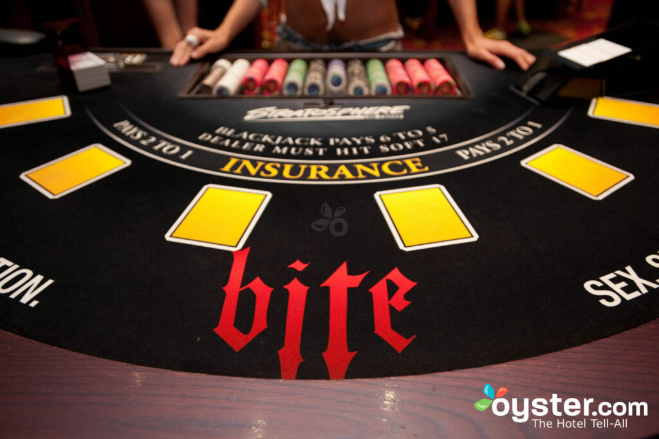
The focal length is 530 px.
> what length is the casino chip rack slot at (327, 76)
I'd guess 57.0 cm.
